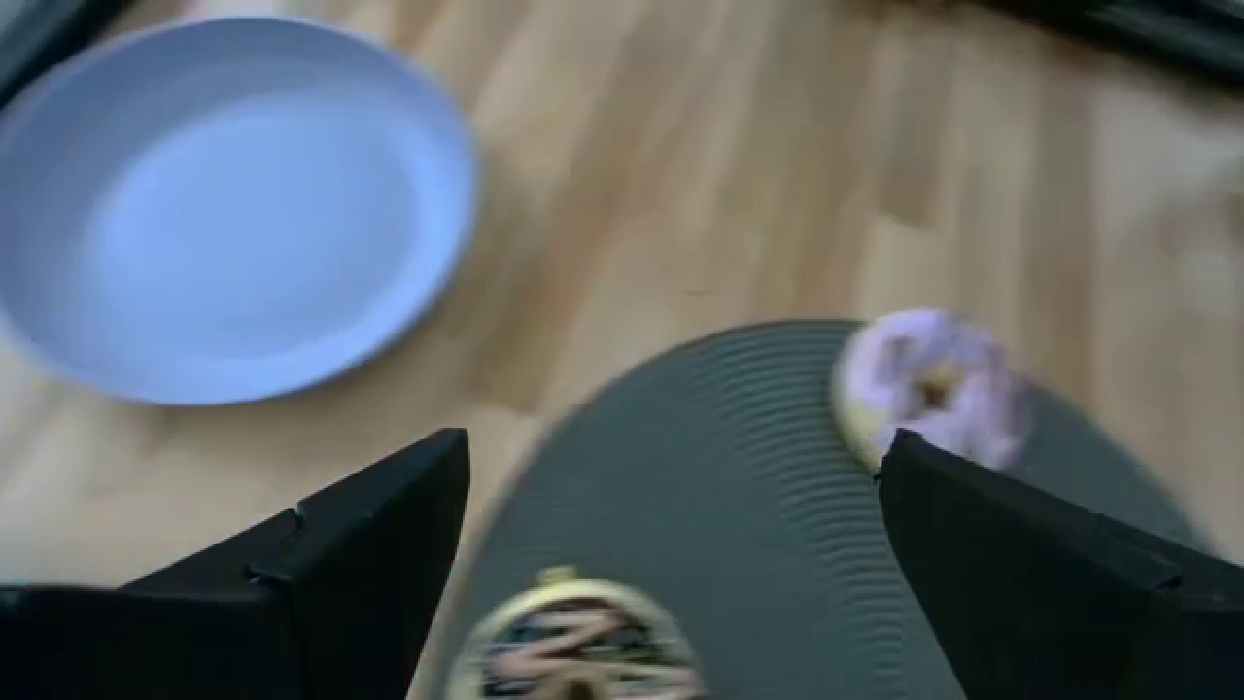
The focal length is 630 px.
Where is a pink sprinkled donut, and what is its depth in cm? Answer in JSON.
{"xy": [926, 380], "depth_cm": 27.5}
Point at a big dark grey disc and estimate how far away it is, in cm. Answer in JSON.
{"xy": [692, 492], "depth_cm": 27.2}
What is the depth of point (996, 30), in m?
0.423
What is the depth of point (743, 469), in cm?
27.9
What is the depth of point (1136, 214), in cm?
37.8
